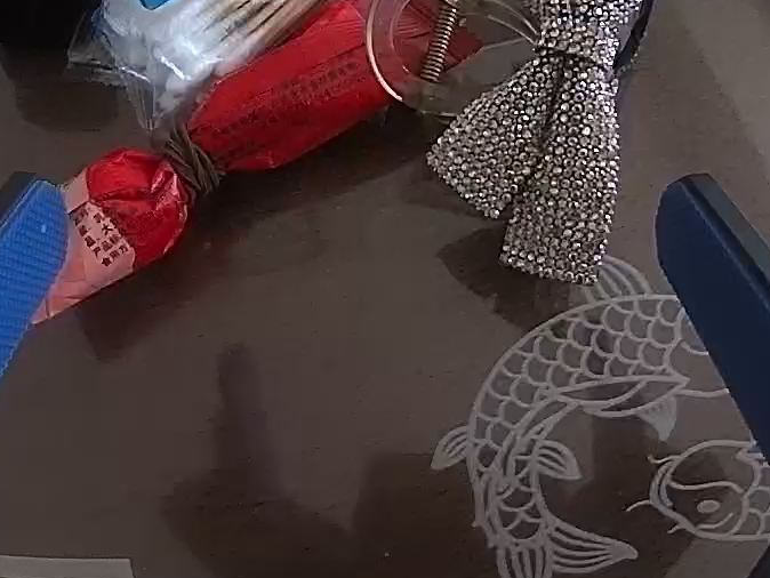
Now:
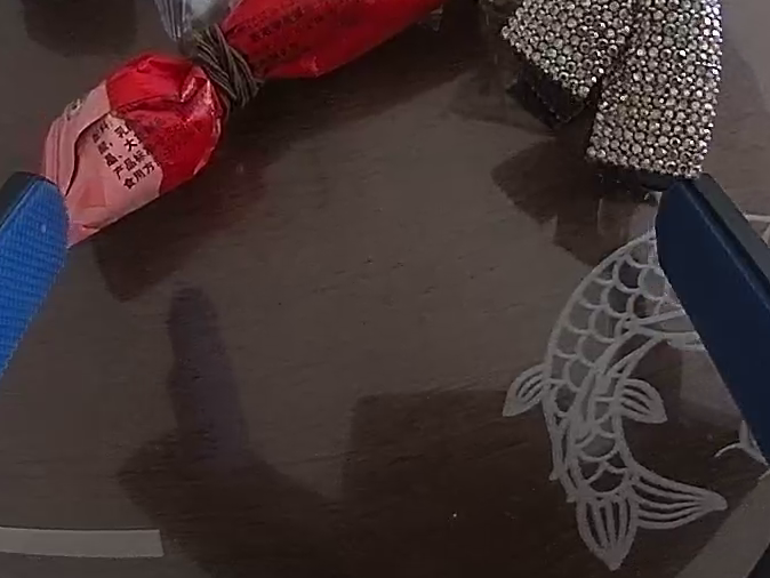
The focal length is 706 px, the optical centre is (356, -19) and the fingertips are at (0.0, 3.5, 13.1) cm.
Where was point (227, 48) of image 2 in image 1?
[192, 145]
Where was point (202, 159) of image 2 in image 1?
[170, 241]
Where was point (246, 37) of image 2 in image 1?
[208, 135]
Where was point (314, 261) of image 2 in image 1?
[270, 330]
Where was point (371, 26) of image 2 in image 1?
[321, 126]
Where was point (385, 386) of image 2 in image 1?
[326, 442]
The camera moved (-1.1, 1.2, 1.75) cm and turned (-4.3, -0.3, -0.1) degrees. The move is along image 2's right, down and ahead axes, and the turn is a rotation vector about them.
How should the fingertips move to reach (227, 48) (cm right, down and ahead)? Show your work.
In image 1: (192, 145)
Lens distortion: too large to triangulate
Depth by eye: about 14.1 cm
Right of the camera = (x - centre x) * depth / focal length = (227 - 356) * 14.1 / 706 = -2.6 cm
Down from the camera = (y - centre y) * depth / focal length = (48 - (-19)) * 14.1 / 706 = 1.3 cm
Offset = (right, down, depth) - fingertips = (-2.6, 1.3, 14.1) - (0.0, 3.5, 13.1) = (-2.6, -2.2, 1.0) cm
Between the fingers? no
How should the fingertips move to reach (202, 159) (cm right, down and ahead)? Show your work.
In image 1: (170, 241)
Lens distortion: too large to triangulate
Depth by eye: about 13.9 cm
Right of the camera = (x - centre x) * depth / focal length = (202 - 356) * 13.9 / 706 = -3.0 cm
Down from the camera = (y - centre y) * depth / focal length = (159 - (-19)) * 13.9 / 706 = 3.5 cm
Offset = (right, down, depth) - fingertips = (-3.0, 3.5, 13.9) - (0.0, 3.5, 13.1) = (-3.0, 0.0, 0.8) cm
Between the fingers? maybe
